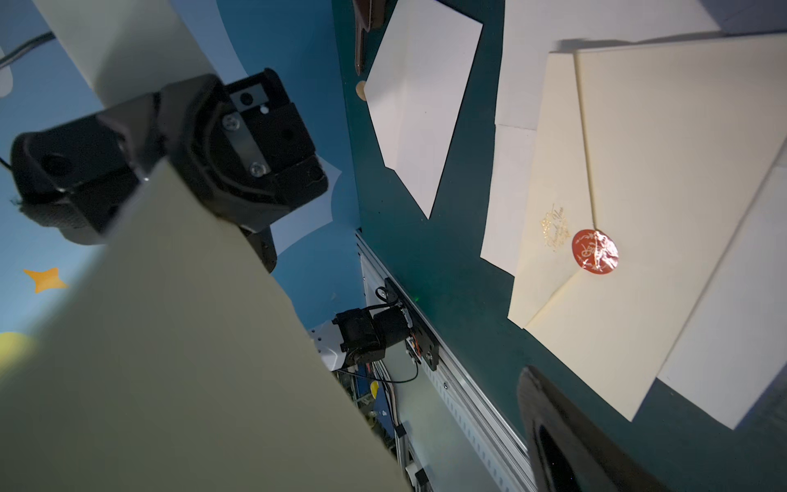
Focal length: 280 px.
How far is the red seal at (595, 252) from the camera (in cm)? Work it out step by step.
Physical size ~ 2.9 cm
Endpoints: (595, 229), (595, 273)
Size in the image = 273 - 229 = 44 px
Distance = focal length * physical size / size in the image = 280 * 2.9 / 44 = 18.5 cm
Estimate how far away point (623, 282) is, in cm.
17.6
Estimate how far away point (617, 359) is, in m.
0.194
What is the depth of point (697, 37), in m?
0.124
